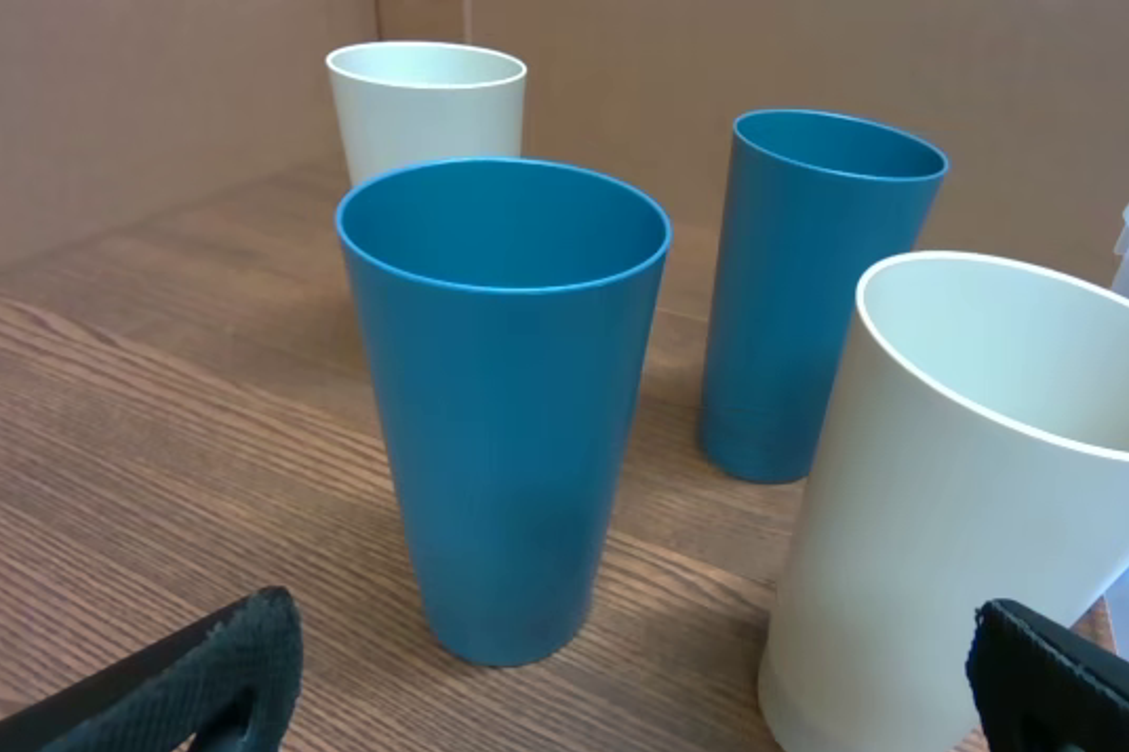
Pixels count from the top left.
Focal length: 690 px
### Before I do anything, I need to know how wide the blue cup at 506,249 is.
About 7.4 cm

### I need the length of the blue cup at 506,249.
About 16.6 cm

